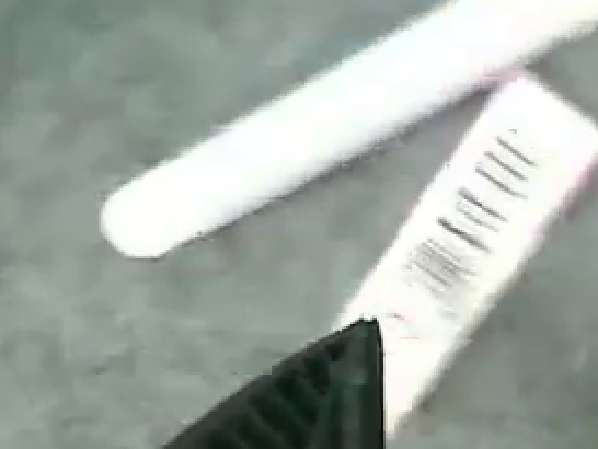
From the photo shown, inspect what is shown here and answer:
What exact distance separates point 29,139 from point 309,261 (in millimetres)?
46

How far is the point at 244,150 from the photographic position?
0.147m

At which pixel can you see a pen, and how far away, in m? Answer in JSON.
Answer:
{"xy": [557, 3], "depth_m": 0.132}

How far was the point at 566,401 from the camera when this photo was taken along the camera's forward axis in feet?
0.521

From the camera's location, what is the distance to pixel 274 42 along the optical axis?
14.9 centimetres

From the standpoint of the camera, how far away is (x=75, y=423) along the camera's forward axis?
172 millimetres

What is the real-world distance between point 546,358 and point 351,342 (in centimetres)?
5.0

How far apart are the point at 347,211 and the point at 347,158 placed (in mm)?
10

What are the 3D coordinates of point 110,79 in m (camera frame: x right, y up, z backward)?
(-0.028, 0.022, -0.154)

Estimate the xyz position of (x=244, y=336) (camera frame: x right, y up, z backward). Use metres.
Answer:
(-0.009, -0.018, -0.163)

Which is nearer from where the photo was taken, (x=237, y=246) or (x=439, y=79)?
(x=439, y=79)

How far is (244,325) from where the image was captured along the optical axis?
163mm

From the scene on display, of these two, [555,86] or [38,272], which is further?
[38,272]

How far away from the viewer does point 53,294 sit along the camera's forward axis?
0.543 ft

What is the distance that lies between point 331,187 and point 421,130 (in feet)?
0.055

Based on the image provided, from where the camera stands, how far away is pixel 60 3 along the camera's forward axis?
0.498ft

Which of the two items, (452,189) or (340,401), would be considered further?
(452,189)

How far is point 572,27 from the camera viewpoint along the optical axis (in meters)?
0.134
